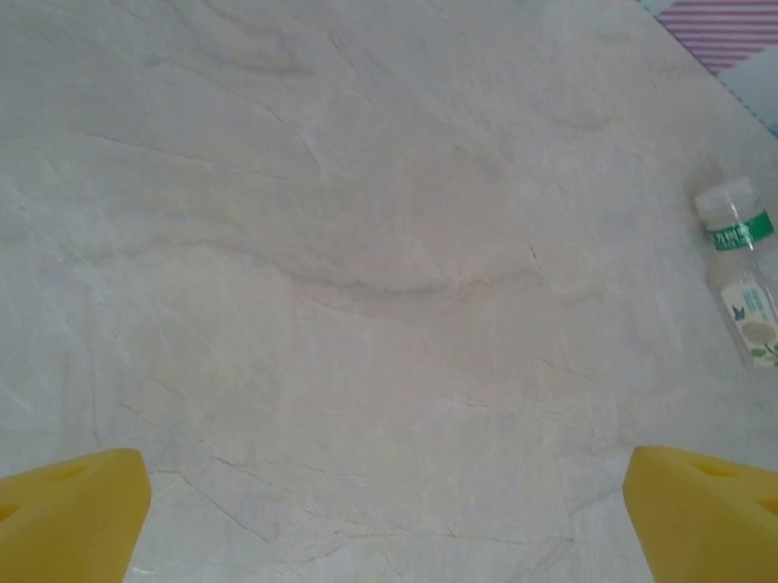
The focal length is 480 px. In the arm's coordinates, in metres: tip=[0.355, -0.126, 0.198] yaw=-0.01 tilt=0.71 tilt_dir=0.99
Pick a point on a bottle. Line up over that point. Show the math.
Bottle: pixel (744, 261)
Where the gripper would land: (242, 400)
Offset right in the picture: about 0.381 m
Offset up in the picture: about 0.095 m
Picture right, in the arm's axes = (cos(yaw), sin(yaw)) = (cos(-0.01), sin(-0.01)) = (1.000, -0.010)
Picture up, in the arm's axes = (-sin(yaw), cos(yaw)) = (0.010, 1.000)
Move = offset right * picture right + offset up * picture up = 0.381 * (1.000, -0.010) + 0.095 * (0.010, 1.000) = (0.382, 0.091) m
New position = tip + move = (0.355, -0.126) + (0.382, 0.091) = (0.737, -0.035) m
Distance to move = sqrt(0.382^2 + 0.091^2) = 0.393 m
Lined up before moving (within 0.02 m)? 0.393 >= 0.02, so no
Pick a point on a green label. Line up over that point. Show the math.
Green label: pixel (738, 236)
Where the gripper would land: (242, 400)
Offset right in the picture: about 0.364 m
Offset up in the picture: about 0.112 m
Picture right, in the arm's axes = (cos(yaw), sin(yaw)) = (cos(-0.01), sin(-0.01)) = (1.000, -0.010)
Picture up, in the arm's axes = (-sin(yaw), cos(yaw)) = (0.010, 1.000)
Move = offset right * picture right + offset up * picture up = 0.364 * (1.000, -0.010) + 0.112 * (0.010, 1.000) = (0.365, 0.108) m
New position = tip + move = (0.355, -0.126) + (0.365, 0.108) = (0.720, -0.018) m
Distance to move = sqrt(0.365^2 + 0.108^2) = 0.381 m
Lined up before moving (within 0.02 m)? 0.381 >= 0.02, so no
